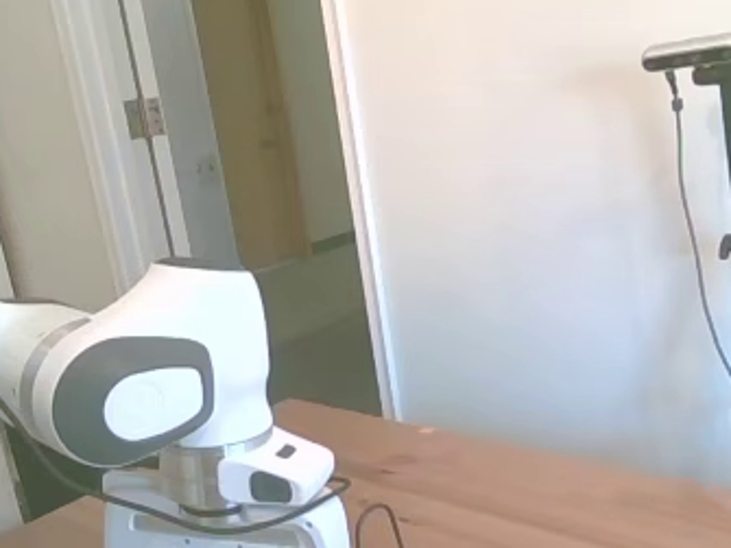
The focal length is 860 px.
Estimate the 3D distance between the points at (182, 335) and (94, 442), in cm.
9.0
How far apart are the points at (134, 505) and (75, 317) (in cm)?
16.8
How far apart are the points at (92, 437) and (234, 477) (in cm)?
11.7
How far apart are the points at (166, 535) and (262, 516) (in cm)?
9.3
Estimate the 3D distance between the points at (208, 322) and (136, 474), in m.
0.169
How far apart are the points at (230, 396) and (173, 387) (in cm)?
5.9
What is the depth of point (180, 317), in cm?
58.7
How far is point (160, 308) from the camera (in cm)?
58.2
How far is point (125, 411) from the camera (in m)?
0.546
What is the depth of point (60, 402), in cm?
53.1
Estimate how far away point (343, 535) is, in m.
0.655
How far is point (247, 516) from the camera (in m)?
0.644
